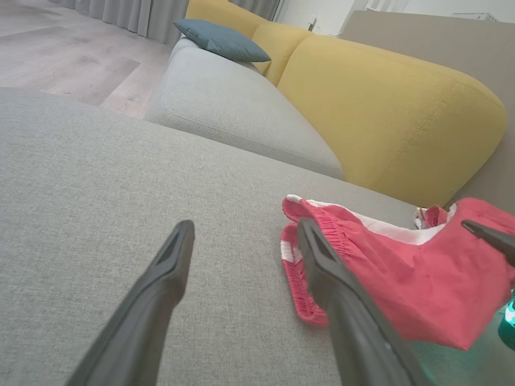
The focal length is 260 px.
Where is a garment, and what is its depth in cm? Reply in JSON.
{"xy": [410, 279], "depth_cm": 23.5}
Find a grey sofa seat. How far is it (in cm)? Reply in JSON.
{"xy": [233, 106], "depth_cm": 70.0}
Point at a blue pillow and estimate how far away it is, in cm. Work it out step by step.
Location: (222, 39)
Edges: (174, 21), (270, 59)
Span in pixels = √((270 − 174)² + (59 − 21)²) = 103 px
True span ≈ 66.3 cm
Depth = focal length × true span / span in pixels = 260 × 66.3 / 103 = 167.4 cm
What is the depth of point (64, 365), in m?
0.14
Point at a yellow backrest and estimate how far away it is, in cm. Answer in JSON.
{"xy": [383, 106], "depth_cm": 74.4}
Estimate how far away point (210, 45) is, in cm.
147.0
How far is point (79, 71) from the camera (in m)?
1.47
